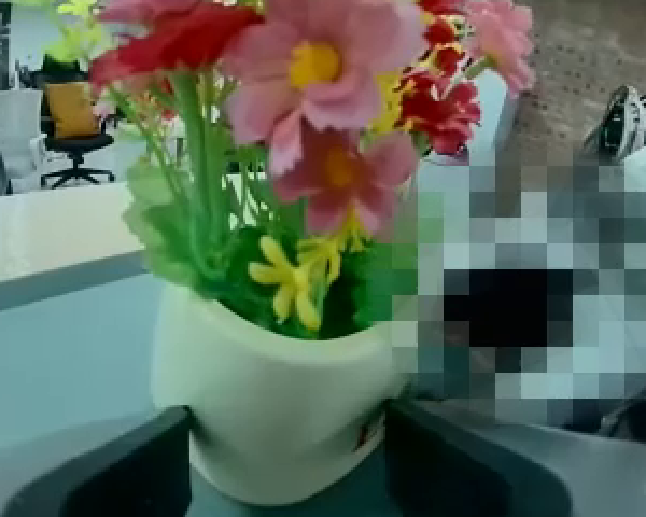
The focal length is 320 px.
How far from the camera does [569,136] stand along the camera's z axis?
2106 millimetres

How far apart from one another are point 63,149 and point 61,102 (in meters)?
0.433

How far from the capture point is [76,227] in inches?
10.17

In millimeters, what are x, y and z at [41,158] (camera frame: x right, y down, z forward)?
(-1897, -685, 1673)

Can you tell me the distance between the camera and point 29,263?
0.190 metres

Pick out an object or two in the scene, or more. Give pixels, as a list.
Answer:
- potted flower (270,390)

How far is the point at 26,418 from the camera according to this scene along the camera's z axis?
0.326ft

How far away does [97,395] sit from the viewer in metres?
0.122

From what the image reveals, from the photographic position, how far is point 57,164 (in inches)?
89.44

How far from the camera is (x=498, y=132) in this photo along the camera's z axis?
79.51 inches

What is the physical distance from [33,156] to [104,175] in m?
0.992

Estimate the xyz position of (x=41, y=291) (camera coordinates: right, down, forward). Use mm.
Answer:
(-181, 23, 165)

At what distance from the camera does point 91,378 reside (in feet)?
0.422
